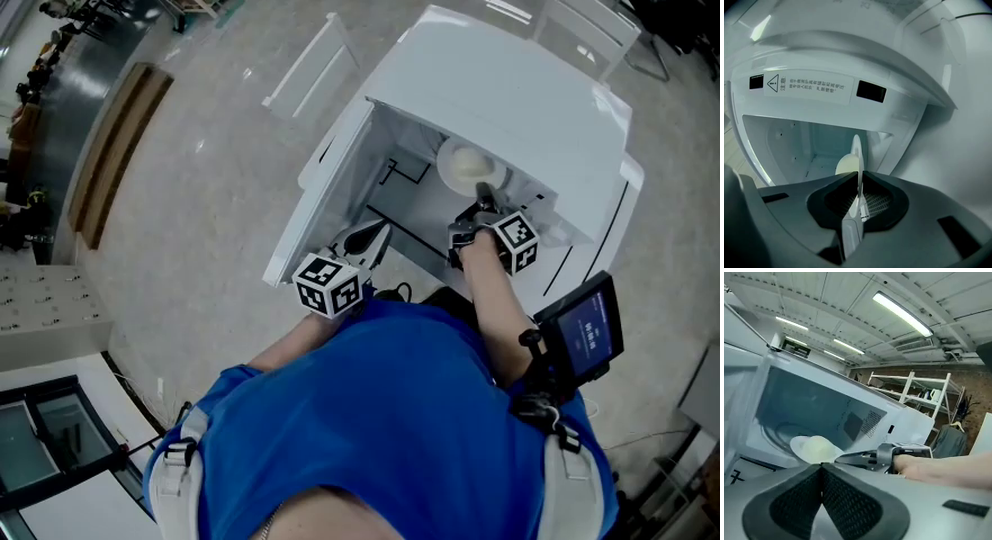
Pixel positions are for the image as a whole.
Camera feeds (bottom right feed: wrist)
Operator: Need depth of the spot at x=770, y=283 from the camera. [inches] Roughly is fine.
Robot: Roughly 92 in.
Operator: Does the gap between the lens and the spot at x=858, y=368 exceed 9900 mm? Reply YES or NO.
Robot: NO
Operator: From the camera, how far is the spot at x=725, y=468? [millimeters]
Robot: Close to 139 mm.
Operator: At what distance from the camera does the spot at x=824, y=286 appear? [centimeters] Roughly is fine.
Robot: About 235 cm.
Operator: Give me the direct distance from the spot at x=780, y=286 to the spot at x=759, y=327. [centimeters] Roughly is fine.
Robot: Approximately 188 cm.
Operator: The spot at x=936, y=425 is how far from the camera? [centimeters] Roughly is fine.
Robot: Looks like 303 cm.
